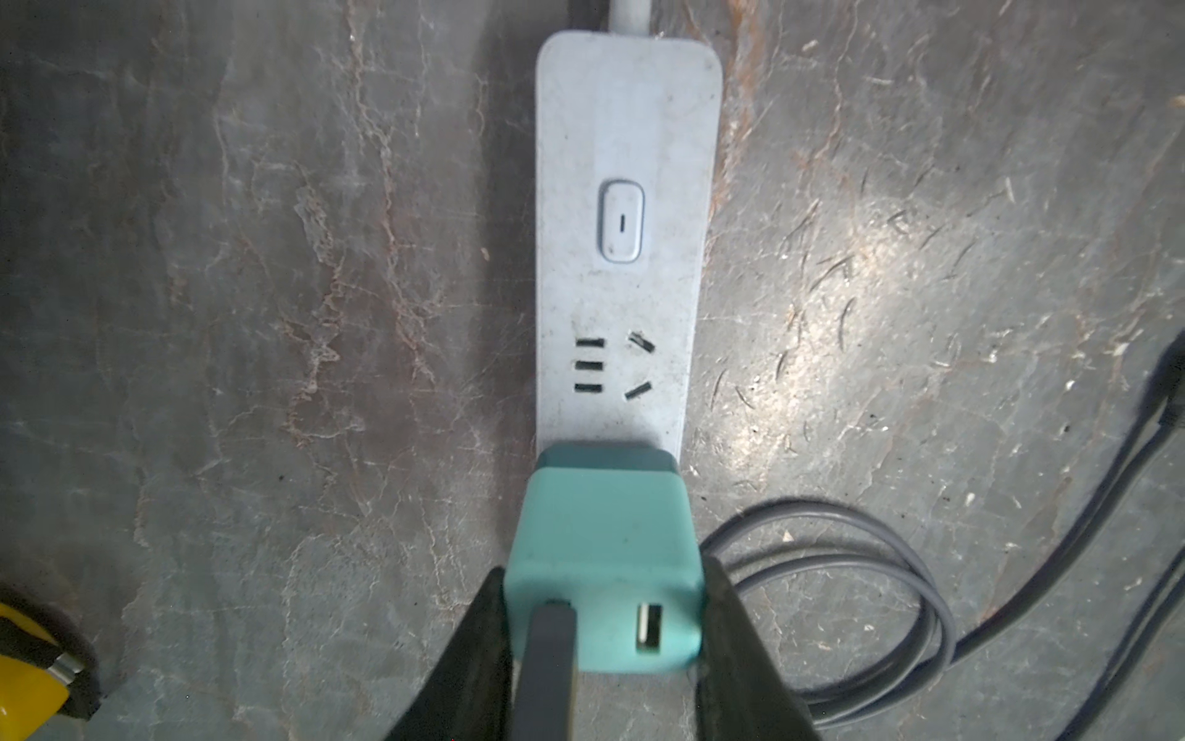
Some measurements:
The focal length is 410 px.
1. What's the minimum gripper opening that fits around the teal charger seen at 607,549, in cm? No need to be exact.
Roughly 4 cm.
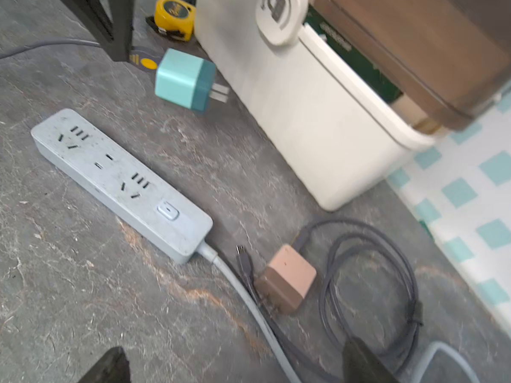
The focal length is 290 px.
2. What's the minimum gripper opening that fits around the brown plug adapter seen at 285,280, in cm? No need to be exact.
Roughly 4 cm.
